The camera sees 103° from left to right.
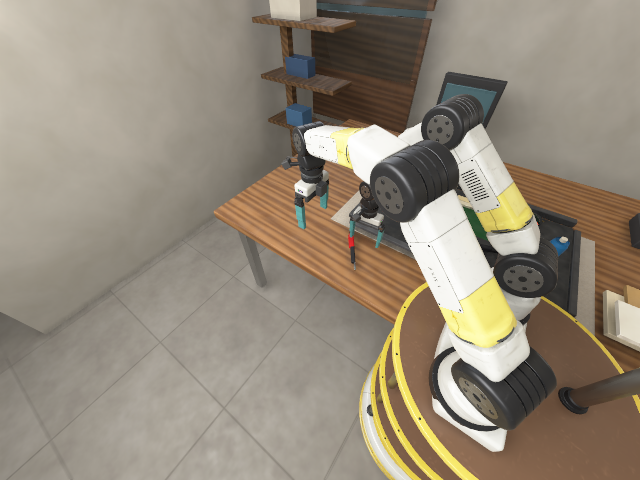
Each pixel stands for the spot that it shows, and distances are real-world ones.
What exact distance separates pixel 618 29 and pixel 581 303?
164.5 centimetres

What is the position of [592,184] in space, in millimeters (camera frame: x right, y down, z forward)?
(2014, -410, 1897)

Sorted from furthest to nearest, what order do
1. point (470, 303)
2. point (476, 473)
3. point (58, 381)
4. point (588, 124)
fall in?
point (588, 124), point (58, 381), point (476, 473), point (470, 303)

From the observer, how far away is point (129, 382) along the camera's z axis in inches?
57.43

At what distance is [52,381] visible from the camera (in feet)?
4.810

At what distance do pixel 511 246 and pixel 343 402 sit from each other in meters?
1.210

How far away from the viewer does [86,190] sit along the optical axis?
150.0cm

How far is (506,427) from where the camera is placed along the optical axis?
16.55 inches

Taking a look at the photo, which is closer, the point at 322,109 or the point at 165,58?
the point at 165,58

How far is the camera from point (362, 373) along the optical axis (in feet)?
4.851

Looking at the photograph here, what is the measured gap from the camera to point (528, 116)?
6.149 feet

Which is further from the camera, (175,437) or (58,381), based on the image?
(58,381)

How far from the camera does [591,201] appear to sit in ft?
4.354

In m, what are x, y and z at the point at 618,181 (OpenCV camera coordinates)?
(2.099, -0.411, 1.805)

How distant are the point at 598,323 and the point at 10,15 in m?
2.535

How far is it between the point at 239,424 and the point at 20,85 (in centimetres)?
188.5

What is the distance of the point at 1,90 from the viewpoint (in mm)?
1105

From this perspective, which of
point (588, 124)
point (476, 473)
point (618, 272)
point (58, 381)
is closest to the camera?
point (476, 473)

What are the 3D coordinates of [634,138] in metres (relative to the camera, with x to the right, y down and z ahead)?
(2.007, -0.648, 1.638)

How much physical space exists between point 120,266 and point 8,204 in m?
0.701

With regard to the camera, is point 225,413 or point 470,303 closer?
point 470,303

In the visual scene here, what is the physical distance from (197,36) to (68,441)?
2.373 meters

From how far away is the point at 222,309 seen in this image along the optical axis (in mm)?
1755
